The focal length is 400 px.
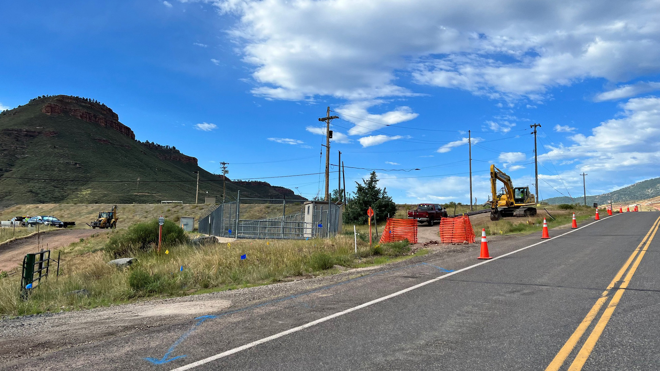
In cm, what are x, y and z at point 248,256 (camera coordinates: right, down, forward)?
(-265, 230, 1286)

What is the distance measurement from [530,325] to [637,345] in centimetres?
109

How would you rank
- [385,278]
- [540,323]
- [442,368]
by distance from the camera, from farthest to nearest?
[385,278], [540,323], [442,368]

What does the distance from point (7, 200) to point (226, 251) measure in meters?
72.5

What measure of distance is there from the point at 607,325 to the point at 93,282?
11.9m

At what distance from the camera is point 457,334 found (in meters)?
4.79

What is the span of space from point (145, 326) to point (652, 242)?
17.5 meters

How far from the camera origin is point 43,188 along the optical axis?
71.9 meters

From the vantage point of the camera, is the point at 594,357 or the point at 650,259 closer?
the point at 594,357

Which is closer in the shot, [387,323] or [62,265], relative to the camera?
[387,323]

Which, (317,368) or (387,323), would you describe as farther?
(387,323)

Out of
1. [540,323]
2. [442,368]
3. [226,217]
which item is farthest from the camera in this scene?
[226,217]

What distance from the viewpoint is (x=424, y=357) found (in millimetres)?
4090

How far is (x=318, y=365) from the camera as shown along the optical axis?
156 inches

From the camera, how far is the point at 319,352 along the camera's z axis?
430 centimetres

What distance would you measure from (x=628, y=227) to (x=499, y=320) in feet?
77.6

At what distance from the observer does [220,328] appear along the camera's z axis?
5410 mm

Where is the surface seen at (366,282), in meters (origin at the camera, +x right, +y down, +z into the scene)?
(0.79, 2.08, 8.48)

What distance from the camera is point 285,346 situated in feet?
14.9

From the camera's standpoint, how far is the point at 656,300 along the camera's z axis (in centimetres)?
621

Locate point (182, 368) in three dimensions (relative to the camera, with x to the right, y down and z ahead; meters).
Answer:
(-1.49, 1.84, 3.99)

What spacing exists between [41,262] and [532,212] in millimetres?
34491

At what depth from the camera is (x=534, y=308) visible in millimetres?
5918
